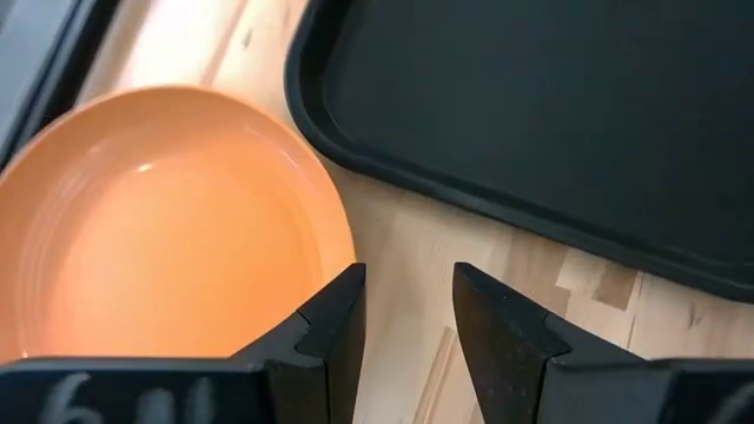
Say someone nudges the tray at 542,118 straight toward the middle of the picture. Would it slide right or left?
left
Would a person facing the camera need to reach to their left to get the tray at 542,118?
yes
